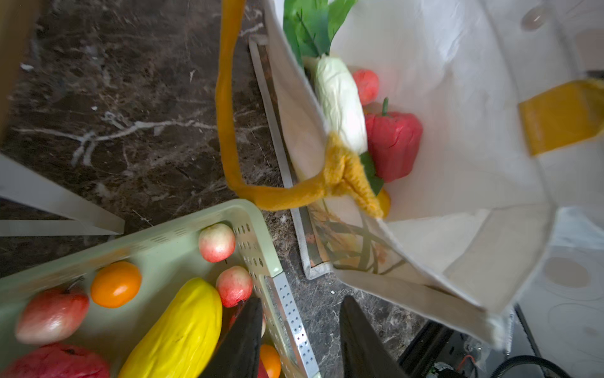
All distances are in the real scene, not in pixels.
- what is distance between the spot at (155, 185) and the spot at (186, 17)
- approx. 207 millimeters
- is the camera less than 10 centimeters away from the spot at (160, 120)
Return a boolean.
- false
